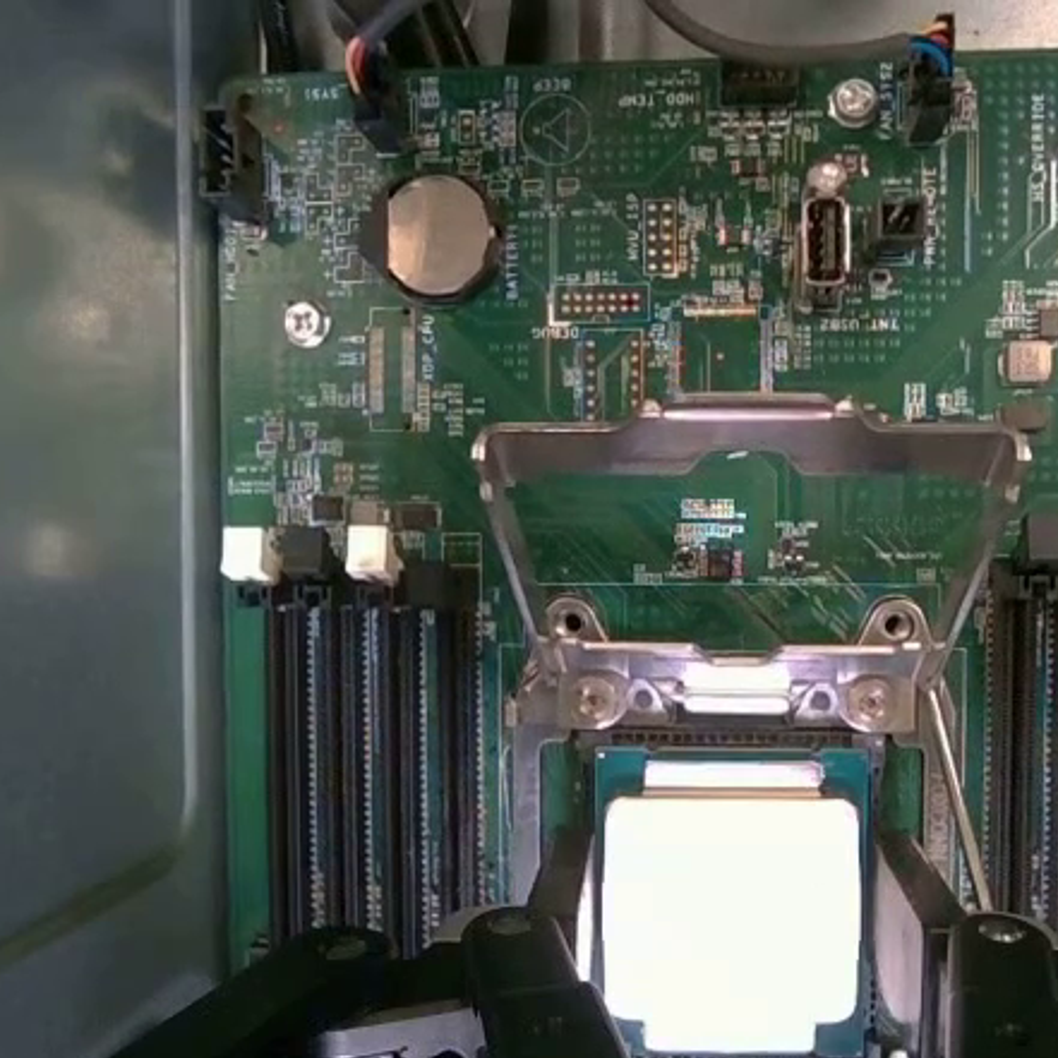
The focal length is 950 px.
Prompt: Should someone behind the camera, looking the same way, grab the pale square cpu with their right or left hand to avoid reaching across their body?
A: right B: left
Response: A

Prompt: If the image's left-right axis were kept as is, which side of the pale square cpu would the thin metal lever be on: right or left?
A: left B: right
Response: B

Prompt: Is it wrong to say that the thin metal lever sits right of the coin battery at pixel column 430, row 236 from the camera's point of view?
A: no B: yes
Response: A

